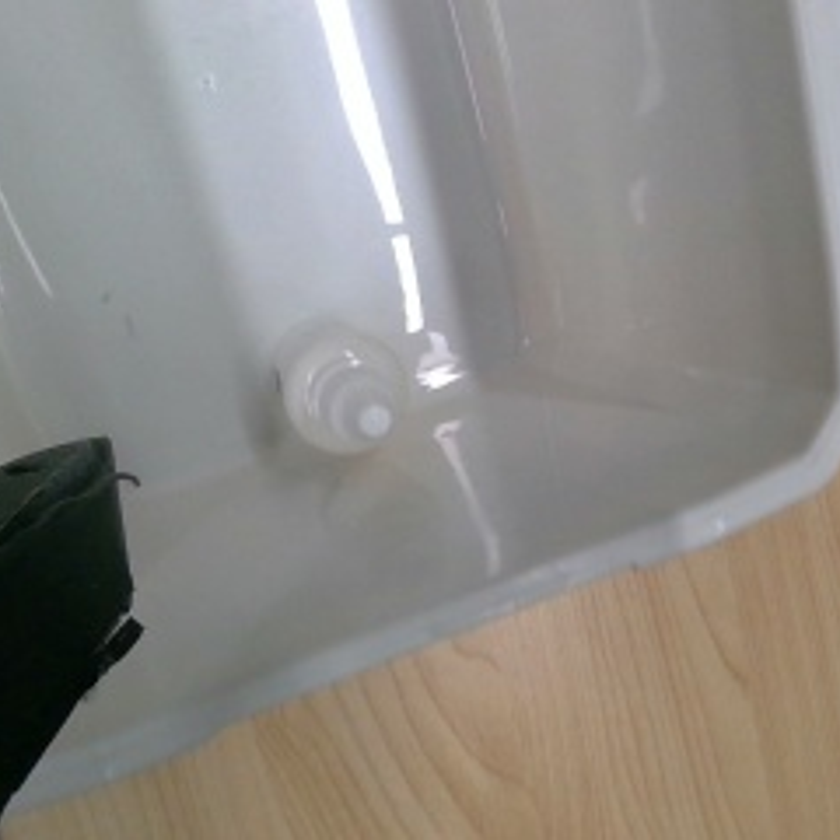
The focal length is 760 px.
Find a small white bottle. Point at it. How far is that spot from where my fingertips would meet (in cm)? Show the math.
Where the fingertips would meet: at (496, 463), depth: about 11.2 cm
Small white bottle: at (341, 383), depth: about 23.5 cm
Forward = object depth - fingertip depth = 23.5 - 11.2 = 12.3 cm
Right of the fingertips: about -3.8 cm
Down from the fingertips: about -1.8 cm
Straight-line distance = sqrt(forward^2 + right^2 + down^2) = sqrt(12.3^2 + (-3.8)^2 + (-1.8)^2) = 13.0 cm
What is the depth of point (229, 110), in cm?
21.4
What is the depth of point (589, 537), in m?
0.129
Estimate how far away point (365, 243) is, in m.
0.230
